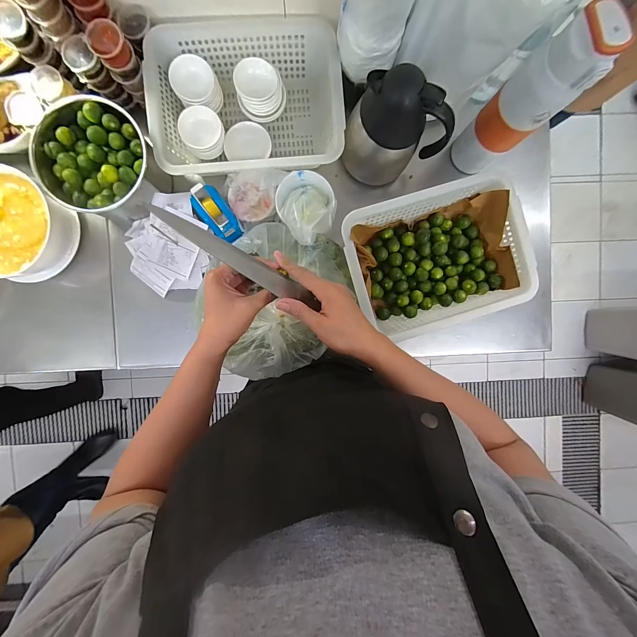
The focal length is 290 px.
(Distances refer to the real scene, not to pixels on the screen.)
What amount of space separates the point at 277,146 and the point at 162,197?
23.9 centimetres

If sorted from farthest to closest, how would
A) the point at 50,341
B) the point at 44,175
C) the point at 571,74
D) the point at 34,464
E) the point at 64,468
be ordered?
the point at 34,464
the point at 64,468
the point at 50,341
the point at 44,175
the point at 571,74

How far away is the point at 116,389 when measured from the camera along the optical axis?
147.9 cm

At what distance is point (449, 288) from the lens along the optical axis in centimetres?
55.7

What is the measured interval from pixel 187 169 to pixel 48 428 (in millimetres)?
1440

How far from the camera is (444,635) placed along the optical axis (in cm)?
15.5

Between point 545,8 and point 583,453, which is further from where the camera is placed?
point 583,453

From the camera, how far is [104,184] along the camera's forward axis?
1.582ft

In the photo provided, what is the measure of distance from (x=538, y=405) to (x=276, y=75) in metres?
1.881

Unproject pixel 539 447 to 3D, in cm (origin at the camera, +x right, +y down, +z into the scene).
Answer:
(115.2, 67.2, 151.4)

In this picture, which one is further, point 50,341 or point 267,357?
point 50,341

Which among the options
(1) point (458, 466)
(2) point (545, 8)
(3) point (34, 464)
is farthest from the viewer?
(3) point (34, 464)

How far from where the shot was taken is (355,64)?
463 mm

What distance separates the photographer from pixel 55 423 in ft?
4.244

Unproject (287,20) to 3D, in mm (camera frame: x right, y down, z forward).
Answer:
(-53, -509, 495)

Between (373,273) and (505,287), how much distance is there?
9.79 inches

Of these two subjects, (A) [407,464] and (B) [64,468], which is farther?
(B) [64,468]

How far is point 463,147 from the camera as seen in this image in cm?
57.4

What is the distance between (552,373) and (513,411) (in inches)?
11.00

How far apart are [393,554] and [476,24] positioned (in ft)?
1.788

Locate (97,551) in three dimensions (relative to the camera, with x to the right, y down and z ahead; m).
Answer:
(-0.175, 0.184, 0.229)

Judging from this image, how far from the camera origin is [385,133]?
18.39 inches

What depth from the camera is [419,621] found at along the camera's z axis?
0.158m
